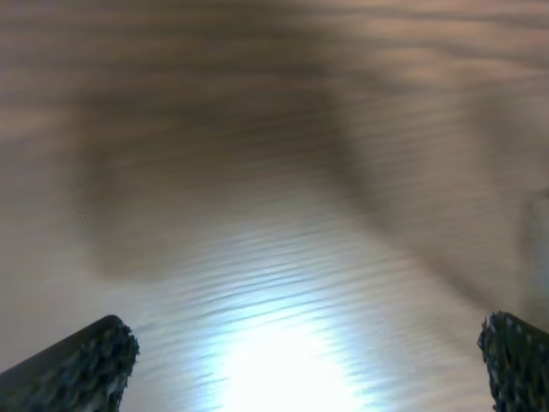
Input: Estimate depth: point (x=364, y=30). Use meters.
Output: 0.168 m, roughly.
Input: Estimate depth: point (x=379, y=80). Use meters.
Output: 0.171 m, roughly.
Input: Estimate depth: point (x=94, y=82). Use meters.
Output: 0.152 m, roughly.
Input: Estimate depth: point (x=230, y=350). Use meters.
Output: 0.167 m, roughly.
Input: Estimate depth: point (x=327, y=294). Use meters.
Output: 0.173 m, roughly.
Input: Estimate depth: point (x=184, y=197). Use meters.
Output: 0.160 m, roughly.
